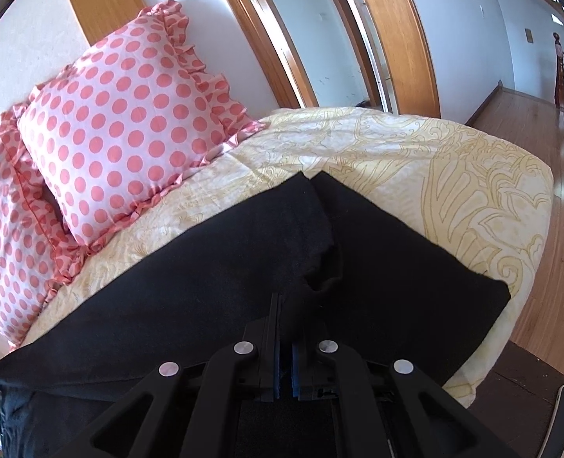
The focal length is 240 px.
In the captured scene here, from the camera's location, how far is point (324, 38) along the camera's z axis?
1.890 metres

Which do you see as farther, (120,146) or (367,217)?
(120,146)

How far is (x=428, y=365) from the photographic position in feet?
0.251

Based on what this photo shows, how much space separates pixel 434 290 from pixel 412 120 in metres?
0.209

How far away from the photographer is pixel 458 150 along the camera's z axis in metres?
0.164

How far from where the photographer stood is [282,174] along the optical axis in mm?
247

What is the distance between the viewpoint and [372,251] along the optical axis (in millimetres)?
130

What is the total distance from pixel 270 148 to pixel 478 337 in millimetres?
305

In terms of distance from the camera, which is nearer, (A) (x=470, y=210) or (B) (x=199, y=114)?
(A) (x=470, y=210)

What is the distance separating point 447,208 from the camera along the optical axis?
132 mm

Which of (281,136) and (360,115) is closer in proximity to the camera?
(360,115)

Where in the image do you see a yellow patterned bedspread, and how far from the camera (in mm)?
(443, 168), 158 mm

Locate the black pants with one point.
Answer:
(192, 298)

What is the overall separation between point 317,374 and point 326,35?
9.140 ft

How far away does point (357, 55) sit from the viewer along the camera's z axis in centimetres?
210.2

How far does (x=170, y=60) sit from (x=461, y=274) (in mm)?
489

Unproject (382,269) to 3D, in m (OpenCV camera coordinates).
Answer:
(0.053, 0.021, 0.119)

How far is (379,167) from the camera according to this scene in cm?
19.1

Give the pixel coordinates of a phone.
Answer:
(562, 427)

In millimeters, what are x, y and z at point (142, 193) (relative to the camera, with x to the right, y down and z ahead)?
(-235, -61, 358)
